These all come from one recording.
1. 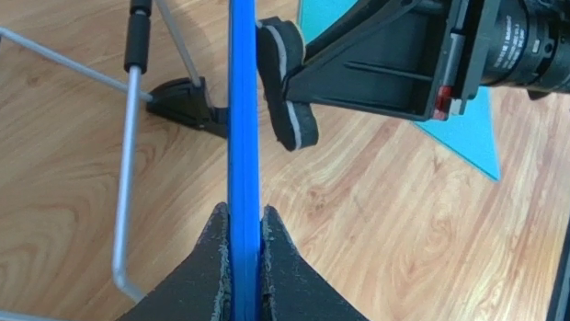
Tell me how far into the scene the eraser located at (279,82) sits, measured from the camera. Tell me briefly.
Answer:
Approximately 31.5 centimetres.
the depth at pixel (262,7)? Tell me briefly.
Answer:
Looks like 50.7 centimetres.
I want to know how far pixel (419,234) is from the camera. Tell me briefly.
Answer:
Around 53.7 centimetres.
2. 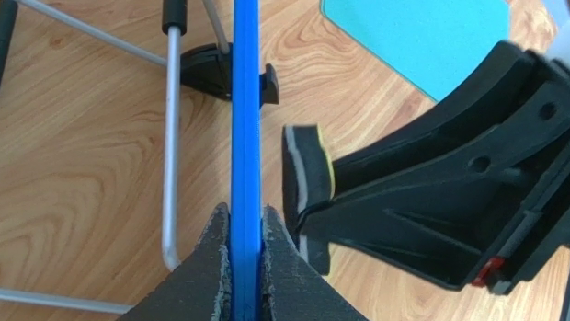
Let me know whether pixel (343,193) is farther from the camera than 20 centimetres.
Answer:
yes
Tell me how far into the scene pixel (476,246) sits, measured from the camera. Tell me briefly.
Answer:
26.7 centimetres, roughly.
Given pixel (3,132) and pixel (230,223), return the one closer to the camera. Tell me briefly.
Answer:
Pixel (230,223) is nearer.
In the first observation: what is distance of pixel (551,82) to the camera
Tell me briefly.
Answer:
I'd say 37.2 centimetres.
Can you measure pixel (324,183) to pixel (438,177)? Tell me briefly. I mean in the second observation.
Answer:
About 4.7 centimetres.
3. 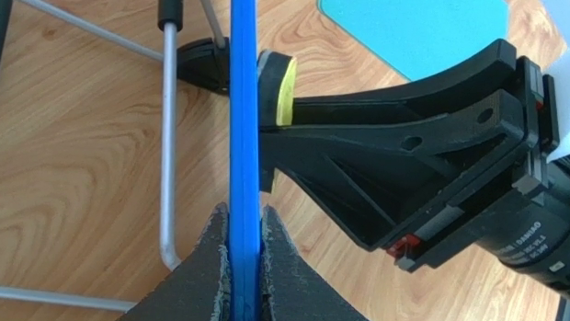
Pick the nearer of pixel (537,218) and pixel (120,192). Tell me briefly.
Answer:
Looks like pixel (537,218).
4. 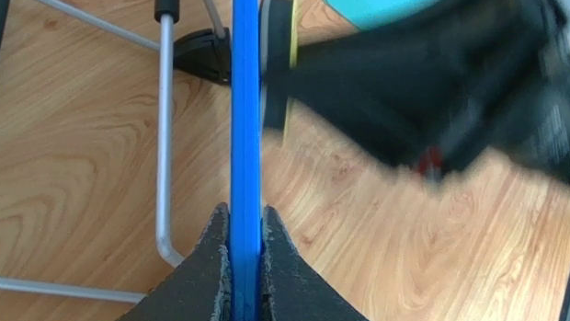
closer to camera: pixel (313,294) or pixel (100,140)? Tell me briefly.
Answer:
Pretty sure it's pixel (313,294).
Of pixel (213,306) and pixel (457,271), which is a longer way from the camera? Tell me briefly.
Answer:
It's pixel (457,271).
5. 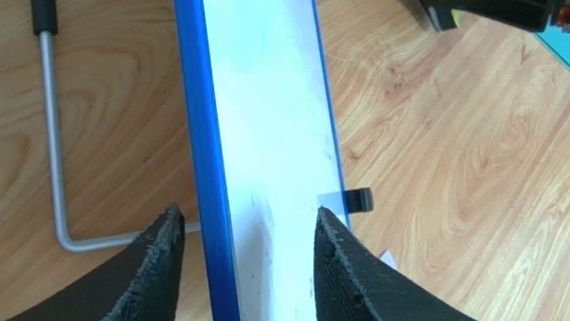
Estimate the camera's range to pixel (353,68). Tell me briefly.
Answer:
Depth: 38.8 centimetres.
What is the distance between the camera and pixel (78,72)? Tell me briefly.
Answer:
Roughly 26.3 centimetres from the viewpoint.
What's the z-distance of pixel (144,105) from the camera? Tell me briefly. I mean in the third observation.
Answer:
It's about 34.0 centimetres away.
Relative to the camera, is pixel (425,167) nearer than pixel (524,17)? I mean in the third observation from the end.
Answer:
yes
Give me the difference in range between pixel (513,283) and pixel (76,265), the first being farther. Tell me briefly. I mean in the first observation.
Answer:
Around 30.9 centimetres deeper.
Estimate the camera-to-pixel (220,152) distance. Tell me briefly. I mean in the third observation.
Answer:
Around 36.8 centimetres.
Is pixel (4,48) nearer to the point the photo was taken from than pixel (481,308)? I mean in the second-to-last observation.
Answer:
yes
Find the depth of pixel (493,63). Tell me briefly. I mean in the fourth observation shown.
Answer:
Maybe 24.8 centimetres.
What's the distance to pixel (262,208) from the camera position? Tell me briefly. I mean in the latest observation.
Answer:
I'd say 15.1 centimetres.
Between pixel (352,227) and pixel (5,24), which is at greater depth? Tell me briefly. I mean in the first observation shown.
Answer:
That would be pixel (352,227).
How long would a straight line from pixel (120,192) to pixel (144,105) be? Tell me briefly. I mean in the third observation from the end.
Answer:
Roughly 5.8 centimetres.
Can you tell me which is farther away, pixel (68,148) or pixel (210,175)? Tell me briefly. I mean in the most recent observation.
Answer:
Pixel (68,148) is the farther one.
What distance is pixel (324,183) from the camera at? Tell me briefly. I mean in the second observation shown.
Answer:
Roughly 25.2 centimetres.
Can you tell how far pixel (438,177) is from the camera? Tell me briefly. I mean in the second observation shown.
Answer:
25.3 centimetres.
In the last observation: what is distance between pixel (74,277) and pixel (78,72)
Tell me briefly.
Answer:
Straight line: 9.0 centimetres.
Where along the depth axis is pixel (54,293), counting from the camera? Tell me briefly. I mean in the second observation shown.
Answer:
Depth: 26.6 centimetres.
